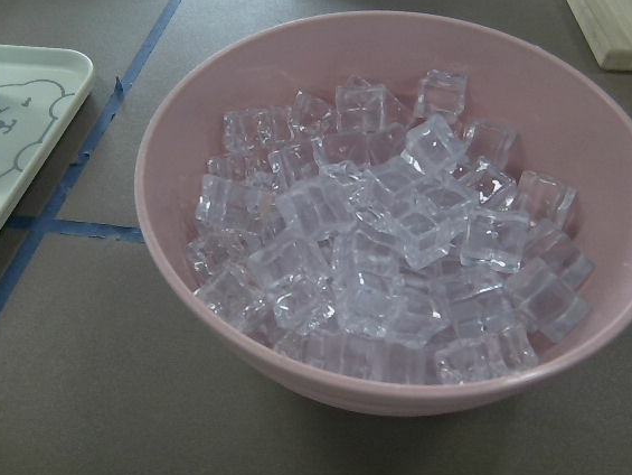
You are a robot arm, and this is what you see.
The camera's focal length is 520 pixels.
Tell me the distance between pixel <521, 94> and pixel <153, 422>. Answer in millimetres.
About 234 mm
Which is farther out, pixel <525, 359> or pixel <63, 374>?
Pixel <63, 374>
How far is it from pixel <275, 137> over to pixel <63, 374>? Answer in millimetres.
About 152 mm
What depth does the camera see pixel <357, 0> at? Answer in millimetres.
About 458 mm
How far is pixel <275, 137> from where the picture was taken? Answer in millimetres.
About 263 mm
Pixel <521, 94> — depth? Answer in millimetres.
About 257 mm
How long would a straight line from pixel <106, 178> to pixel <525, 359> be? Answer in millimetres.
About 261 mm
